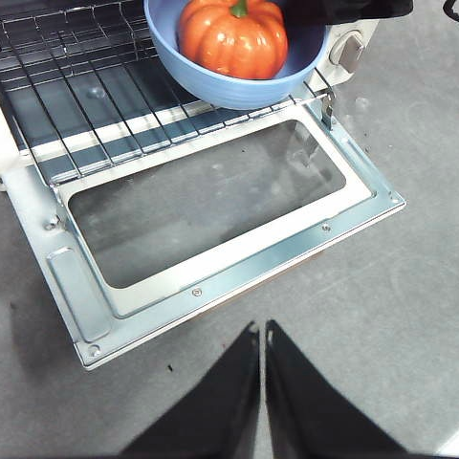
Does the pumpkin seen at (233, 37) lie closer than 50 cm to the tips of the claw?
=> yes
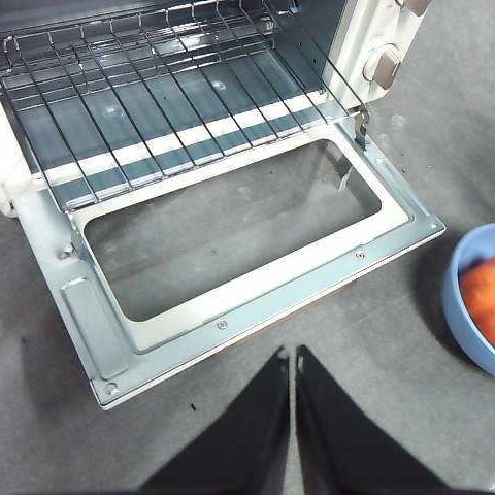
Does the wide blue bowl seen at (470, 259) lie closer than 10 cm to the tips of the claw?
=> no
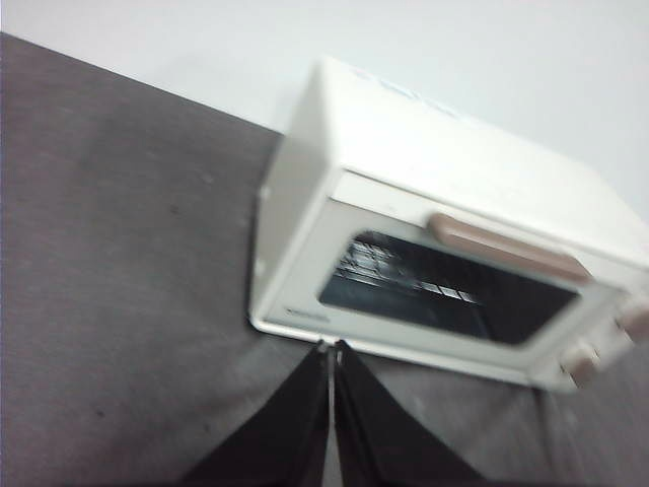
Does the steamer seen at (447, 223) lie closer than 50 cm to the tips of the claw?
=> yes
